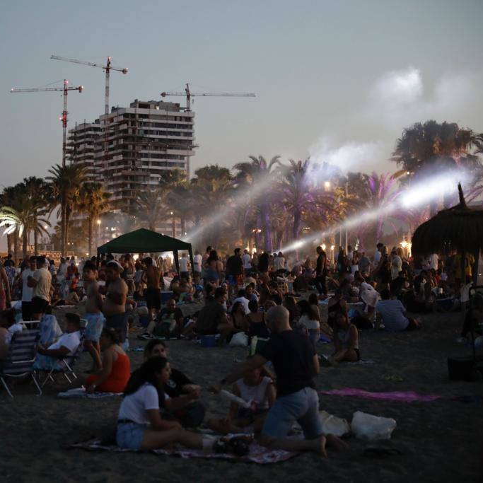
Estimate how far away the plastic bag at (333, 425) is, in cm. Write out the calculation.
Endpoints: (319, 417), (350, 429)
Real size: about 31.3 cm
Size in pixels = sqrt((350 - 319)^2 + (429 - 417)^2) = 33 px
Focal length: about 710 px
Depth = focal length * real size / size in pixels = 710 * 31.3 / 33 = 673.4 cm
